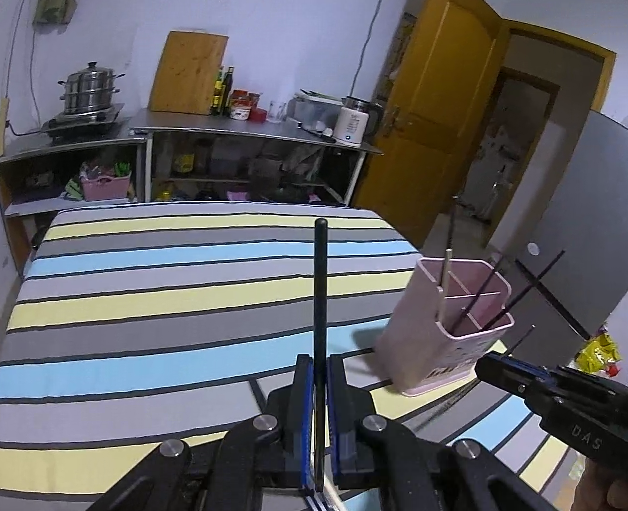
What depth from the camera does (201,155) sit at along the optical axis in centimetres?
145.0

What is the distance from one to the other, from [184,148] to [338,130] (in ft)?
2.538

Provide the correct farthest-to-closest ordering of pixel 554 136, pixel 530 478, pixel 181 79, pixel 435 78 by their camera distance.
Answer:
1. pixel 554 136
2. pixel 435 78
3. pixel 181 79
4. pixel 530 478

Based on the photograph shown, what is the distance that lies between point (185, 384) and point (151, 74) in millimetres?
1556

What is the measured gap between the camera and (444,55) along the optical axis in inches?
52.90

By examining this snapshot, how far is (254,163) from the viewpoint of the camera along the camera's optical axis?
160.7cm

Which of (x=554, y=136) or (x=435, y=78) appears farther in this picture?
(x=554, y=136)

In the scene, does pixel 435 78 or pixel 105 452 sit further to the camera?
pixel 435 78

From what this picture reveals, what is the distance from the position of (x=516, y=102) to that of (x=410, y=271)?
3.651 m

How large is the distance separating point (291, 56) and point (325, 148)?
61.5cm

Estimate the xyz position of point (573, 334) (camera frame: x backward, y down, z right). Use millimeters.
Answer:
(-835, 281, 1025)

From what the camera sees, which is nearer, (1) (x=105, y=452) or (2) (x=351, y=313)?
(1) (x=105, y=452)

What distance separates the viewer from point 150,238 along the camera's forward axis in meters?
0.460

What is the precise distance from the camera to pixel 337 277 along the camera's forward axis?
0.503m

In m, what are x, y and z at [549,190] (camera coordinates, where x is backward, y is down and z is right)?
(-2.216, -0.696, 2.250)

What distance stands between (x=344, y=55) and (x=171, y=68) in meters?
0.977

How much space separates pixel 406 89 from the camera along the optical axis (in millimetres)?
1419

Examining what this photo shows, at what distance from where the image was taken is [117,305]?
327mm

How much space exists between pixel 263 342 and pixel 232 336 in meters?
0.039

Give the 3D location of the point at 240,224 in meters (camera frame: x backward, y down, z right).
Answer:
(-0.567, -0.061, -0.141)

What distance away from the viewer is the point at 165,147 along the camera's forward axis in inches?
51.36

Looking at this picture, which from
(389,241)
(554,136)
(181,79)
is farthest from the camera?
(554,136)

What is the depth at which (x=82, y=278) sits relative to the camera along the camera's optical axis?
342 mm
